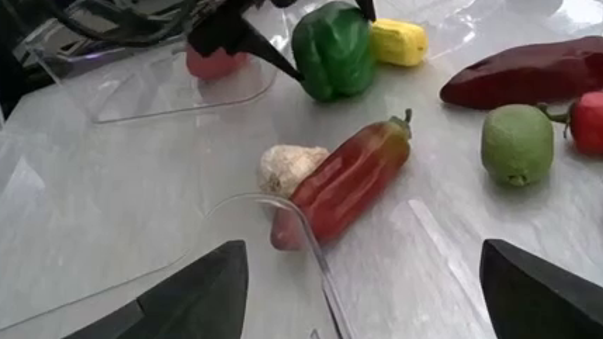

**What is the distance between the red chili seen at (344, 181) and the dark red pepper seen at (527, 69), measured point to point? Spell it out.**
Seventeen centimetres.

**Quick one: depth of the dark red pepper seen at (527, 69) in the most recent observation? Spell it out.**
Thirty-three centimetres.

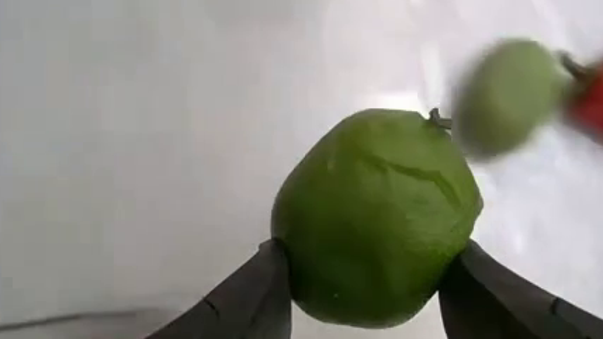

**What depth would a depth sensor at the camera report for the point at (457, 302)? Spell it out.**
Nine centimetres.

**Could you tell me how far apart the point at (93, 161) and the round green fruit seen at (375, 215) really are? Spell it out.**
Twenty-two centimetres.

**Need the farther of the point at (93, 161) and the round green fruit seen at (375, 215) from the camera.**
The point at (93, 161).

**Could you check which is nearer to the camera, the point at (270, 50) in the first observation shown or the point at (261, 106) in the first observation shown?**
The point at (270, 50) in the first observation shown.

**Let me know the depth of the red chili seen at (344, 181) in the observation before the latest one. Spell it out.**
Thirty centimetres.

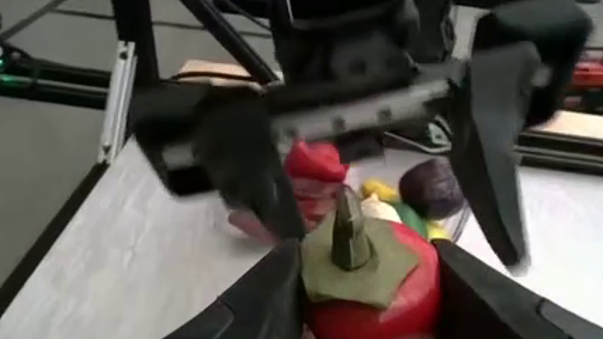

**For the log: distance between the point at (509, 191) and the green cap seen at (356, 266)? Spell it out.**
Nine centimetres.

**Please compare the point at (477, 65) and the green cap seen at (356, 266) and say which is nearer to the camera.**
The green cap seen at (356, 266).

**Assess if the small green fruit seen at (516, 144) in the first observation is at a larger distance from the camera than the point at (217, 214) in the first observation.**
No.

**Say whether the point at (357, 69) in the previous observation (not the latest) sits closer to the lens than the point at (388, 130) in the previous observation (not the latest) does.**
No.

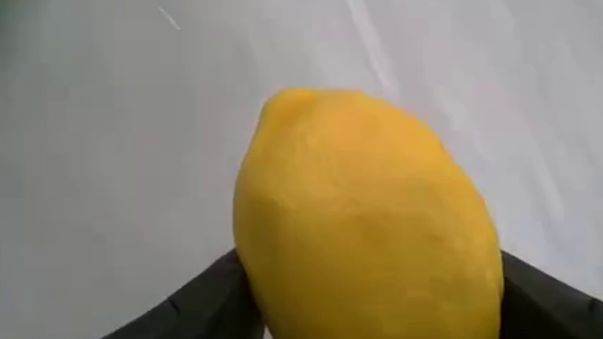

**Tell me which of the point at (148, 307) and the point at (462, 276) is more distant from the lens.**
The point at (148, 307).

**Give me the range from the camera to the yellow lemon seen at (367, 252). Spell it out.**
Eight centimetres.

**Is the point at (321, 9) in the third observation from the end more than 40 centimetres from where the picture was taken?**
No.

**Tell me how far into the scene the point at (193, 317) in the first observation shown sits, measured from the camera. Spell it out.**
Seven centimetres.

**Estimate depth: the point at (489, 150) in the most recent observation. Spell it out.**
Twenty centimetres.

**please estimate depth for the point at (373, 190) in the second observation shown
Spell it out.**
Nine centimetres.

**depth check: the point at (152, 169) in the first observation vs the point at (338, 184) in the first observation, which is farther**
The point at (152, 169) in the first observation.

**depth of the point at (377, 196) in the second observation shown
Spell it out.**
Nine centimetres.

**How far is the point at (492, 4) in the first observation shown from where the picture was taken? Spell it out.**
Forty-nine centimetres.

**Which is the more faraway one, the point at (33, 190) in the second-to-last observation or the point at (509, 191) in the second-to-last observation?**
The point at (33, 190) in the second-to-last observation.

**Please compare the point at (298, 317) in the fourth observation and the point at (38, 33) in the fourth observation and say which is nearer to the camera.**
The point at (298, 317) in the fourth observation.

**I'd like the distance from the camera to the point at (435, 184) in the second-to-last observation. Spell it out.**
Forty-three centimetres.

